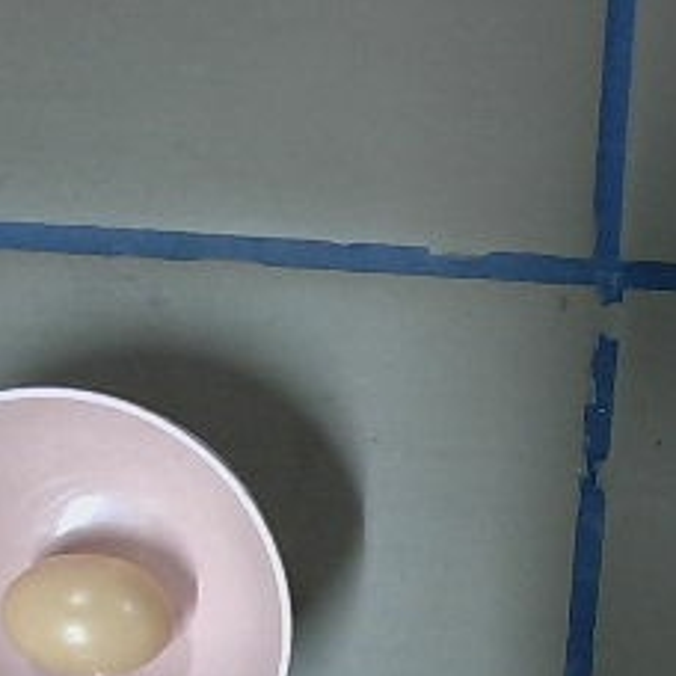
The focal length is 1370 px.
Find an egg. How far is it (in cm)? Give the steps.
Location: (84, 615)
Endpoints: (4, 616), (173, 616)
Size in pixels = 173 − 4 = 169 px
Real size ≈ 5.6 cm
Distance = focal length × real size ÷ size in pixels = 1370 × 5.6 ÷ 169 = 45.4 cm
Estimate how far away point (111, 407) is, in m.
0.421
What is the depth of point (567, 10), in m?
0.468
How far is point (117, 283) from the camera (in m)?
0.485
